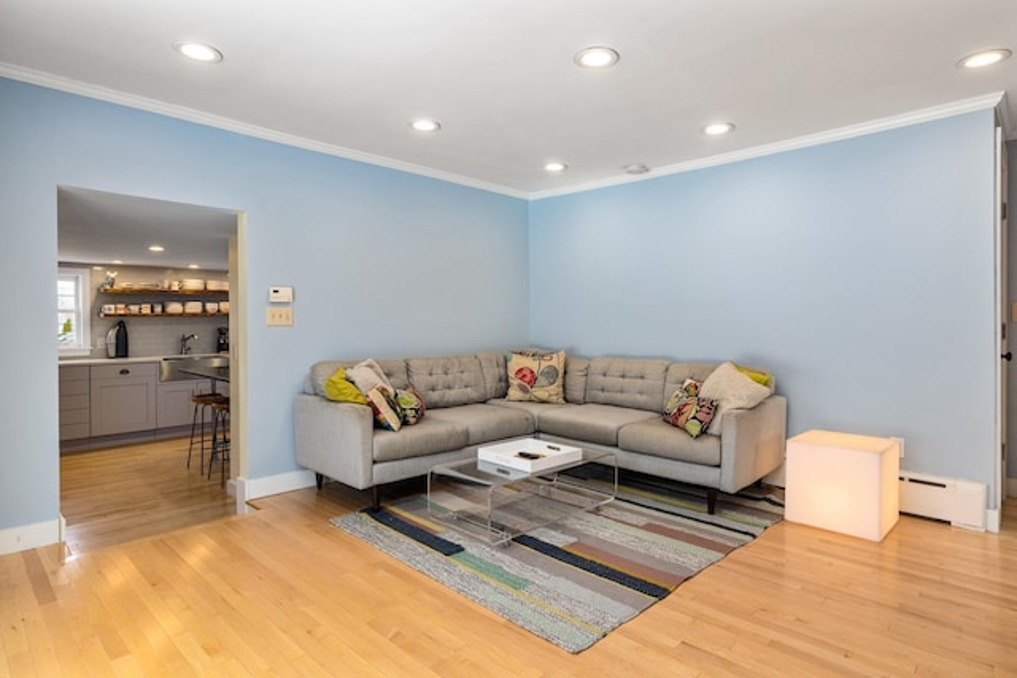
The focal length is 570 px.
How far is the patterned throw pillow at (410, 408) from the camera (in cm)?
380.8
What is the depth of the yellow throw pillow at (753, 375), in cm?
388.2
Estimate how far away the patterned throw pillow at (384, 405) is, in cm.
360.2
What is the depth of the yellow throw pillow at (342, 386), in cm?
370.0
